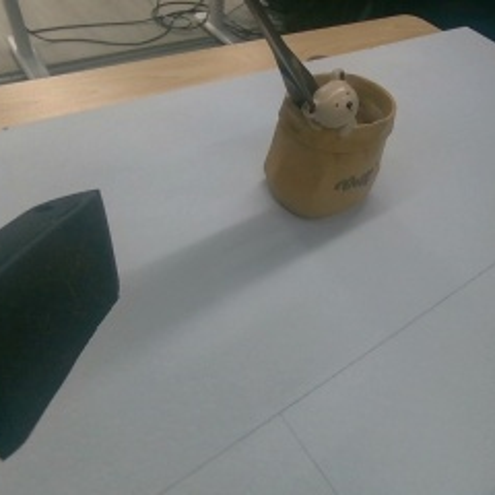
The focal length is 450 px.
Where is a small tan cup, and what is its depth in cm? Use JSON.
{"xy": [320, 161], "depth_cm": 29.0}
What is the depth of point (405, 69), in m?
0.521
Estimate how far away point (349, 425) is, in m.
0.232
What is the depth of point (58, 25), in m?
1.693
